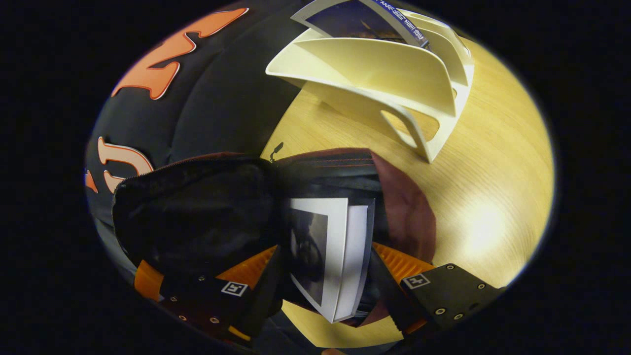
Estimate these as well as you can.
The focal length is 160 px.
Give me the depth of the spot at x=235, y=134.
A) 424 millimeters
B) 267 millimeters
Answer: A)
How far apart, point to point, are the spot at x=324, y=136 and the spot at x=402, y=153?
A) 652 millimeters
B) 184 millimeters
C) 428 millimeters
D) 281 millimeters
Answer: B)
Check whether the distance from the camera to the spot at x=427, y=132 is below 420 millimeters.
A) Yes
B) No
Answer: A)
please estimate depth for the spot at x=327, y=63
A) 214 millimeters
B) 312 millimeters
Answer: A)
In terms of distance to the camera, which is greater: the spot at x=324, y=136 or the spot at x=354, y=66?
A) the spot at x=354, y=66
B) the spot at x=324, y=136
Answer: B)
Estimate how far from the lens the spot at x=402, y=153 is.
A) 219 millimeters
B) 104 millimeters
C) 459 millimeters
D) 50 millimeters
Answer: A)
